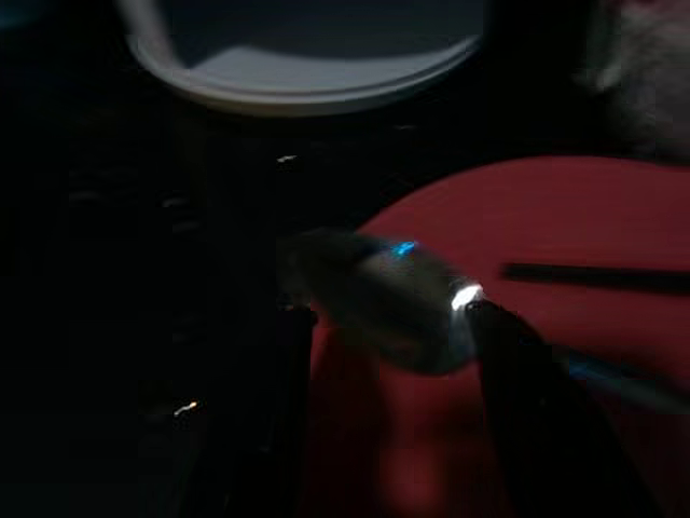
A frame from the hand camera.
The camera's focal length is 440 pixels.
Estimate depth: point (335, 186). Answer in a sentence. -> The distance from the camera to point (335, 186) is 21.8 centimeters.
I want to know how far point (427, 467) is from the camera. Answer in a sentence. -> Point (427, 467) lies at roughly 12.9 centimeters from the camera.
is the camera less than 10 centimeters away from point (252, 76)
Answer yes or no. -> no
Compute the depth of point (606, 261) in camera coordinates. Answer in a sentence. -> Point (606, 261) lies at roughly 16.8 centimeters from the camera.
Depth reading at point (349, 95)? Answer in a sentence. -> Point (349, 95) sits 24.3 centimeters from the camera.
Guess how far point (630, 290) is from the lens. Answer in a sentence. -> Point (630, 290) sits 16.2 centimeters from the camera.
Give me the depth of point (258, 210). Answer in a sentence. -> Measured from the camera, point (258, 210) is 21.1 centimeters away.
